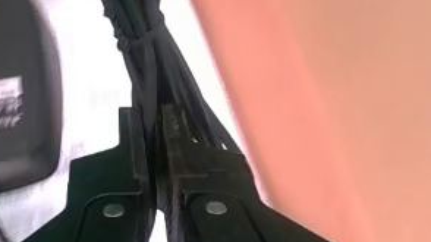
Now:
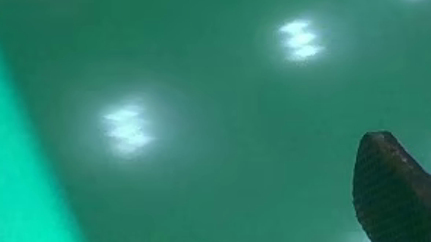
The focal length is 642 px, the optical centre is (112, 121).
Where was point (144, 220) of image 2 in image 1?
out of view
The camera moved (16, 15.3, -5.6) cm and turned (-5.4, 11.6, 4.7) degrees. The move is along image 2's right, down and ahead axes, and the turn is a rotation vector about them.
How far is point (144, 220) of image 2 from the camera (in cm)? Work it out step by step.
Match in image 1: out of view, so can't triangulate
Estimated depth ≈ 48.8 cm
